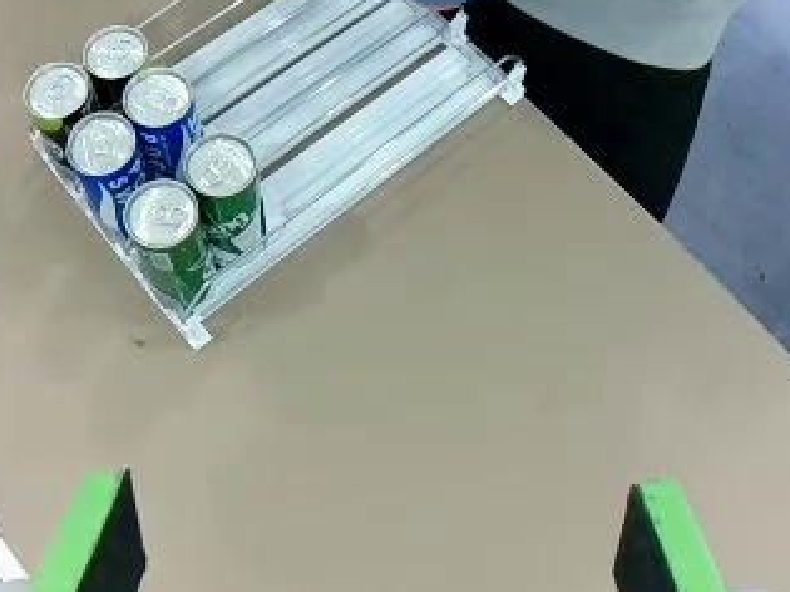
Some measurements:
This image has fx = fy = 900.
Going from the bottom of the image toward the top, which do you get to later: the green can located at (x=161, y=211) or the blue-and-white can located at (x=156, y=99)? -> The blue-and-white can
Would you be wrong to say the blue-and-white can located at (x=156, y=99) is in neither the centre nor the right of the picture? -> No
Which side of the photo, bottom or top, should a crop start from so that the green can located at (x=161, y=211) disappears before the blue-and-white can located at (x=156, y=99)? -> Bottom
